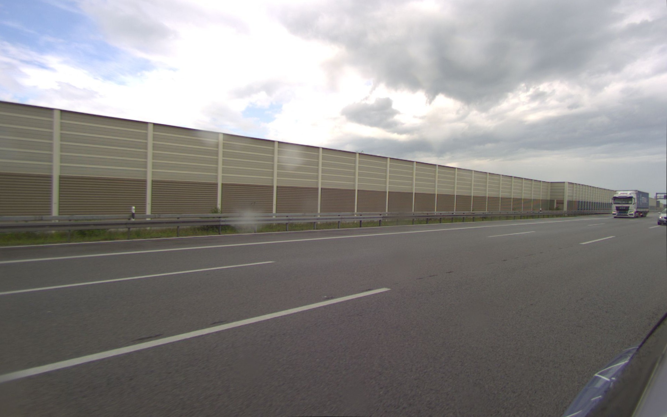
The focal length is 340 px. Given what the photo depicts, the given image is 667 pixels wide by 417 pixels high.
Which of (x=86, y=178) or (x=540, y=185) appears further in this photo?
(x=540, y=185)

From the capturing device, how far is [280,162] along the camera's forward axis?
2438 cm

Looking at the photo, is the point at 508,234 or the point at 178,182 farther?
the point at 178,182

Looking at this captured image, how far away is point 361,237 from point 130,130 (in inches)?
528

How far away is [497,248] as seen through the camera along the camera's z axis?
11689 millimetres

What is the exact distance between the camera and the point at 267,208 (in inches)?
932

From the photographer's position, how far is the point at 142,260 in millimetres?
9007

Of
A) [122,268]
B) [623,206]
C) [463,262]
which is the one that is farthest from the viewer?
[623,206]

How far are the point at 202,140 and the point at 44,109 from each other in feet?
24.1

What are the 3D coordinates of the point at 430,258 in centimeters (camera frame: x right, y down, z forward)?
(280, 142, 954)

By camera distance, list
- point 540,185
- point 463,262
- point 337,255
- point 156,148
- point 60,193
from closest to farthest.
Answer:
1. point 463,262
2. point 337,255
3. point 60,193
4. point 156,148
5. point 540,185

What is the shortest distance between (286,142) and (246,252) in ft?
49.9

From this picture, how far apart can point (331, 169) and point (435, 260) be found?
19.0 metres

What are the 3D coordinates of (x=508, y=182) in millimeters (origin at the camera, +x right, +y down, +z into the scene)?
(25339, -2978, 48629)

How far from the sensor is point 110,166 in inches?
703

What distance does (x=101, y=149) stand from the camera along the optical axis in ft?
57.7

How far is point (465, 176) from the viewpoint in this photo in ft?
134

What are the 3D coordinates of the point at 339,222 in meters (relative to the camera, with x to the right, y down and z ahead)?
(0.82, 1.31, 26.70)

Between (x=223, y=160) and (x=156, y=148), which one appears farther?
(x=223, y=160)

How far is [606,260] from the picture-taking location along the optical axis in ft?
30.1

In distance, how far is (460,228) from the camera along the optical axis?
21.6 meters

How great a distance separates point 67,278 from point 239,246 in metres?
5.54

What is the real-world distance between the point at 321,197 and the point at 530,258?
60.2 ft
